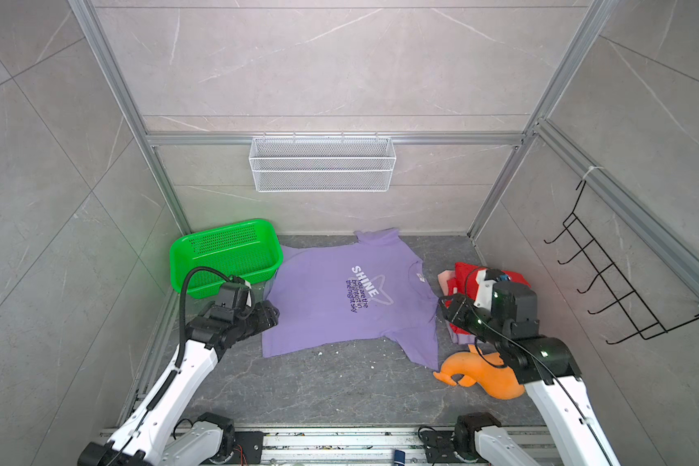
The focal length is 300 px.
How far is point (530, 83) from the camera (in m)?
0.831
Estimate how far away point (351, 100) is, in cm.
85.8
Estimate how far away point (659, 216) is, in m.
0.598
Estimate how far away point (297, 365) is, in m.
0.889
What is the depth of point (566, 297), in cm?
83.0
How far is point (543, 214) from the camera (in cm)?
90.4
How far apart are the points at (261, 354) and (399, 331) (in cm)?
43.5
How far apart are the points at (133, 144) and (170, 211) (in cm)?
27.4
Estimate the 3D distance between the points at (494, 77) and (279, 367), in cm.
102.1
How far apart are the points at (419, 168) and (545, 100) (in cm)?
37.4
